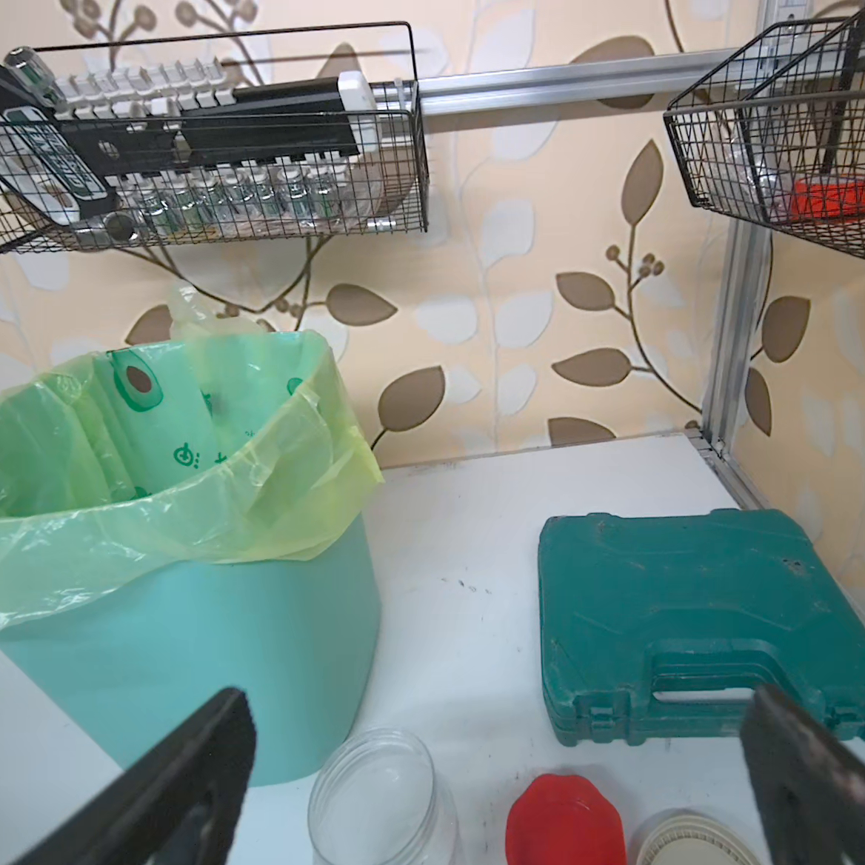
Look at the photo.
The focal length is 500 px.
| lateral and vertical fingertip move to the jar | 54 mm left, then 178 mm down |
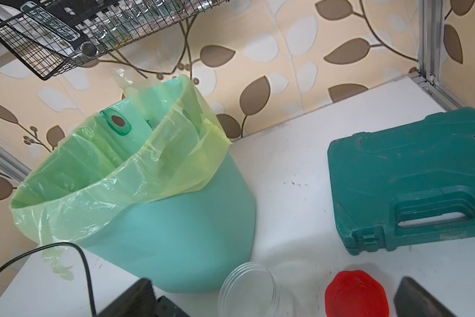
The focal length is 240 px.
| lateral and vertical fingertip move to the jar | 8 mm left, then 146 mm down |
